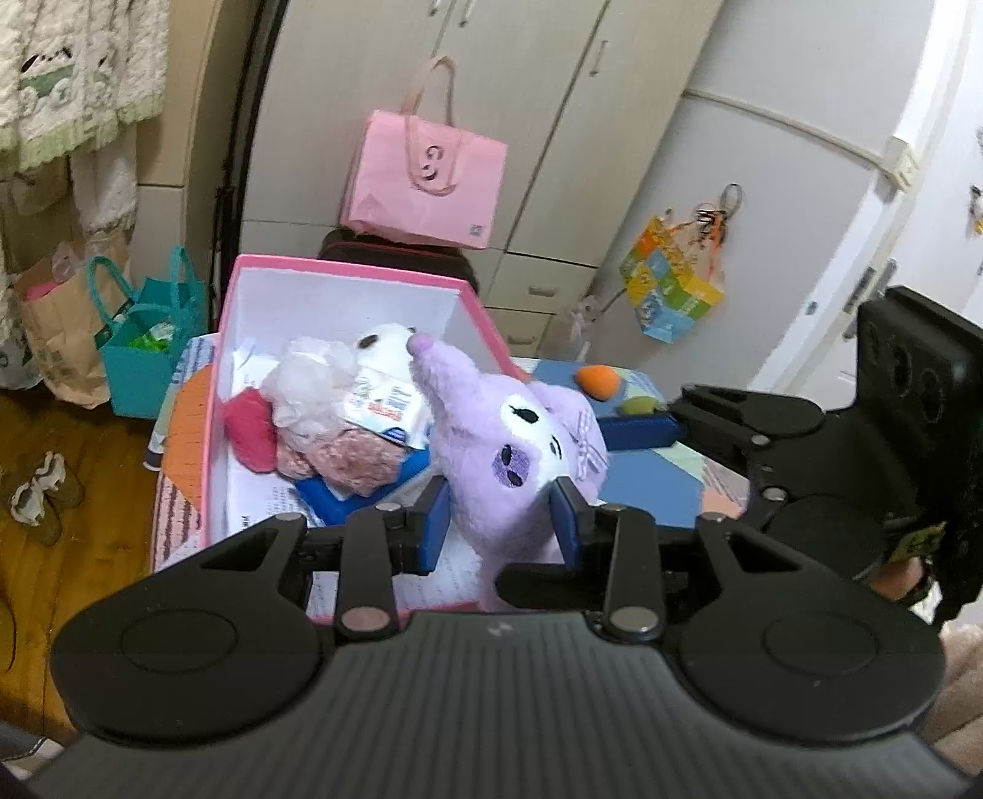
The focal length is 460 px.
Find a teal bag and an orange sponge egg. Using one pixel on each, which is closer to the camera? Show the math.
Teal bag: at (138, 375), depth: about 70.5 cm
Orange sponge egg: at (599, 381), depth: about 53.5 cm
Depths: 53.5 < 70.5
Closer to the camera: orange sponge egg
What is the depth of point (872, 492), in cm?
12.0
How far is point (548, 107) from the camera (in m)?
0.98
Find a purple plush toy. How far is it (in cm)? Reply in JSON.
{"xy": [503, 436], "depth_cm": 16.0}
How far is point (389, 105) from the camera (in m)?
0.85
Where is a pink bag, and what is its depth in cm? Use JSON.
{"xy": [424, 181], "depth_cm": 89.7}
